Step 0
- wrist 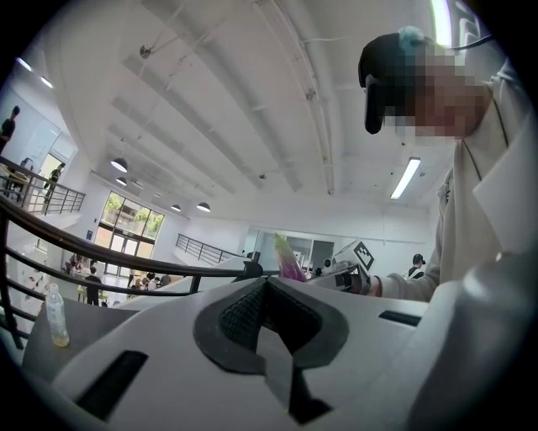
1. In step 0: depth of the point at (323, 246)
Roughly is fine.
16 ft
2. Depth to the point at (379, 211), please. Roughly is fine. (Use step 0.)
9 ft
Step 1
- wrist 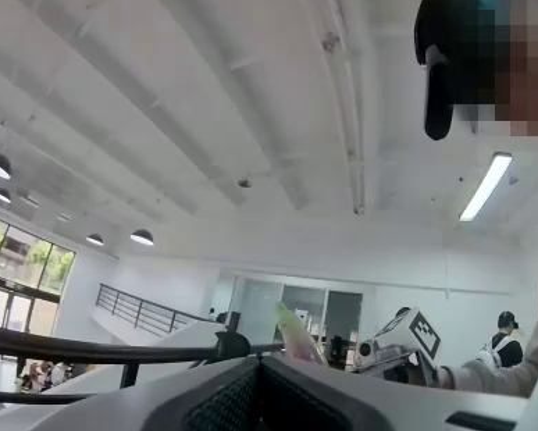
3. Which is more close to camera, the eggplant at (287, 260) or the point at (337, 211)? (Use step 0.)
the eggplant at (287, 260)
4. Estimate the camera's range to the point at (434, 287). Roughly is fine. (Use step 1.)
9 ft
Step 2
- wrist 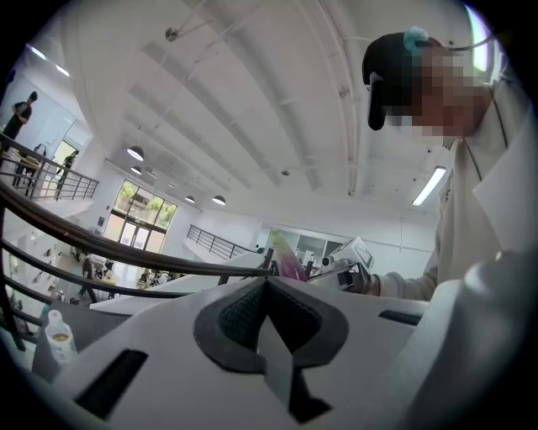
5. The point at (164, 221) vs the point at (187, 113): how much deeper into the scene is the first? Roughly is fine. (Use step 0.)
12 ft
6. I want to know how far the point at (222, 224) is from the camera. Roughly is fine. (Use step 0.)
19 ft
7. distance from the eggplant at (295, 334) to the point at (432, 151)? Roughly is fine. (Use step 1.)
10 ft
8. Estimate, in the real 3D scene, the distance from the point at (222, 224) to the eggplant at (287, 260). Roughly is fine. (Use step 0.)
19 ft
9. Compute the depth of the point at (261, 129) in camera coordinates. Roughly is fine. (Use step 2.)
9 ft
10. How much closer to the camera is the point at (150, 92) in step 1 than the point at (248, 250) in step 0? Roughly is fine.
9 ft
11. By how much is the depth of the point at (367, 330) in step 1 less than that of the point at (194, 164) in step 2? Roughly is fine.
2 ft
